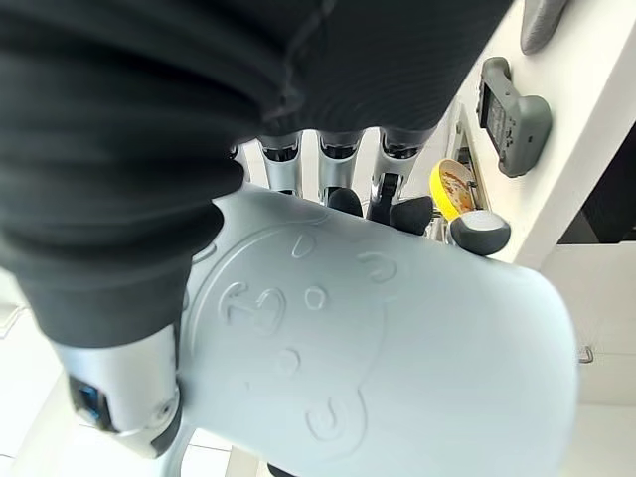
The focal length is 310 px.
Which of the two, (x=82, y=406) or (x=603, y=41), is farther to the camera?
(x=603, y=41)

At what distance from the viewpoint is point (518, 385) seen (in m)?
0.087

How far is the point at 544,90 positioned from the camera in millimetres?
345

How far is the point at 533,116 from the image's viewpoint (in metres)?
0.329

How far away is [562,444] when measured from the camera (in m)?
0.084

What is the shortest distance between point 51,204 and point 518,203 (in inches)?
19.34

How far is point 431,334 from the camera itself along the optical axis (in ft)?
0.303

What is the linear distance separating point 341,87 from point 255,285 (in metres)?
0.058

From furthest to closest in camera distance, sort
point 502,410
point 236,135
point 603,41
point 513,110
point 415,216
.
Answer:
point 513,110 → point 603,41 → point 415,216 → point 502,410 → point 236,135

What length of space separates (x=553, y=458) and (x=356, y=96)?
0.109 meters

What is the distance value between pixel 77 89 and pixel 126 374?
59 mm

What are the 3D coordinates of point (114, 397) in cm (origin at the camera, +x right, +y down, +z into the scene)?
(-4.4, 3.2, 7.2)

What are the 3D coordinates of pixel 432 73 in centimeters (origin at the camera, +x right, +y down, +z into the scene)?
(2.9, -4.2, 7.0)

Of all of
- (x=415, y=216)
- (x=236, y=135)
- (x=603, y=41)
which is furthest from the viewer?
(x=603, y=41)

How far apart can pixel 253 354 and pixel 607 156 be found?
0.361 m

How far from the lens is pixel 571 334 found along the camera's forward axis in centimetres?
9.6

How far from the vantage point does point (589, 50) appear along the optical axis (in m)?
0.258

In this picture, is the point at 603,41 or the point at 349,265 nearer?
the point at 349,265

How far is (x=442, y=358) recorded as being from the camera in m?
0.090

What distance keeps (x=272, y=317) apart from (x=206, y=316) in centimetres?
2.1

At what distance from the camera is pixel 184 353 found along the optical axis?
9.6 centimetres

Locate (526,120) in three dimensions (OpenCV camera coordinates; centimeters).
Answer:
(23.8, -14.5, 33.1)

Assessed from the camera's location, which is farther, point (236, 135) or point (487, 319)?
point (487, 319)
